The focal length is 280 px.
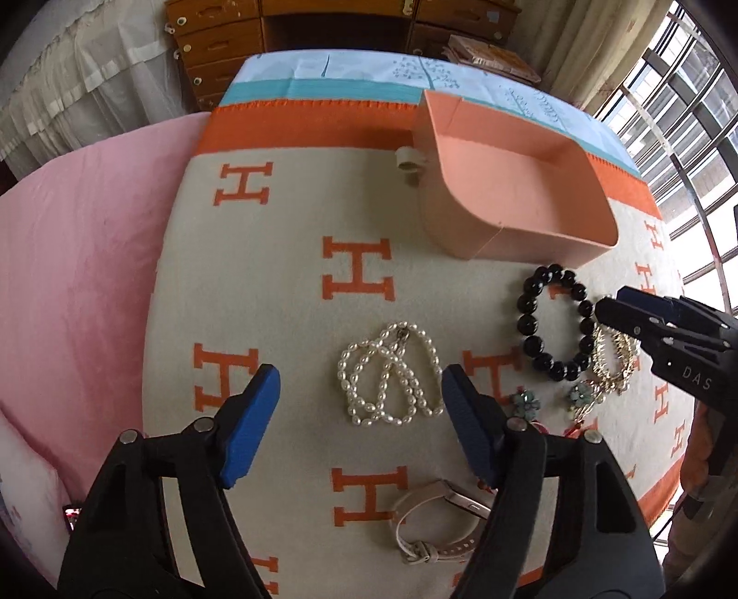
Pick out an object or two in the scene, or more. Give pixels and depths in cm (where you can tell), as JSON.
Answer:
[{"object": "looped white pearl strand", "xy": [390, 379]}, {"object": "watch", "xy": [438, 525], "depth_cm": 13.1}, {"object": "woven H-patterned blanket", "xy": [286, 257], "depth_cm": 18.0}]

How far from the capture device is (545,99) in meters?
0.302

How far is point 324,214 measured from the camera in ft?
0.631

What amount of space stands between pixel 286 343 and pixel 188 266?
0.092 metres

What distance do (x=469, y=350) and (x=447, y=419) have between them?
46 millimetres

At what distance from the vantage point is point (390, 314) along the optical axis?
174 millimetres

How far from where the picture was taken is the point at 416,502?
12.8cm

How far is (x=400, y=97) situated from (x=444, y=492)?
0.342 meters

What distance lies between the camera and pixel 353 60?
27.4 centimetres

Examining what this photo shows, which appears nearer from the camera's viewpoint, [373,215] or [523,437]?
[523,437]

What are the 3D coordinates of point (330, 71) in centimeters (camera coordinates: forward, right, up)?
(26.0, -3.6, 25.6)

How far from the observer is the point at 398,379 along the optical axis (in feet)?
0.529

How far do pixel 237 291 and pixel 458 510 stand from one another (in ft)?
0.673

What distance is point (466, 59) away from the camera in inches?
20.67

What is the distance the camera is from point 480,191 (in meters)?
0.210

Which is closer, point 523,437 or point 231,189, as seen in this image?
point 523,437

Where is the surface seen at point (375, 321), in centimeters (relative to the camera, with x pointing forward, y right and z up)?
(17.2, 0.8, -2.0)
